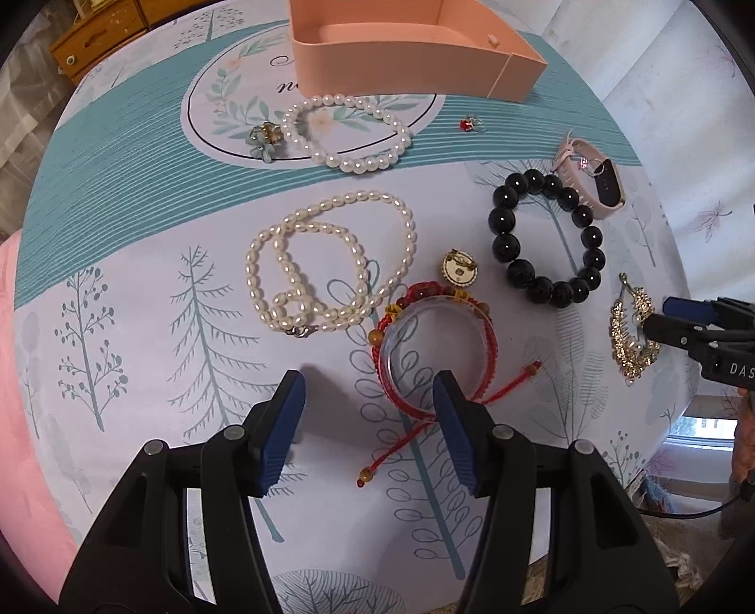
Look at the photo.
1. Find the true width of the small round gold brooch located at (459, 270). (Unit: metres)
0.020 m
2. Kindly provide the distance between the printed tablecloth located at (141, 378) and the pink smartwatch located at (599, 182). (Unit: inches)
13.4 in
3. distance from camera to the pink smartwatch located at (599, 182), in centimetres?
16.4 cm
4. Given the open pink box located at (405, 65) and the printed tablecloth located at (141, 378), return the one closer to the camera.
The printed tablecloth
